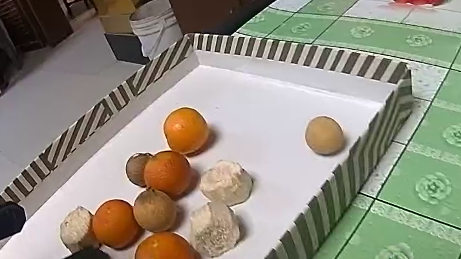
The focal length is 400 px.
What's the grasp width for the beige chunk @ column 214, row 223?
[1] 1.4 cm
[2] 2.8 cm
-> [2] 2.8 cm
